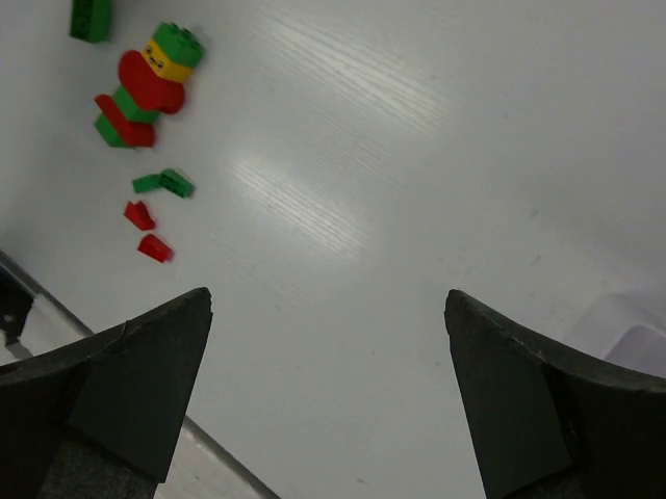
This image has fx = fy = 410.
Prompt: is the yellow lego near (x=168, y=70) too far away for the fingertips if they can only reach 0.27 meters? Reply YES or NO.
Response: YES.

Prompt: Which sideways direction is away from the green brick near (x=177, y=42) for the gripper, left or right?
Response: Right.

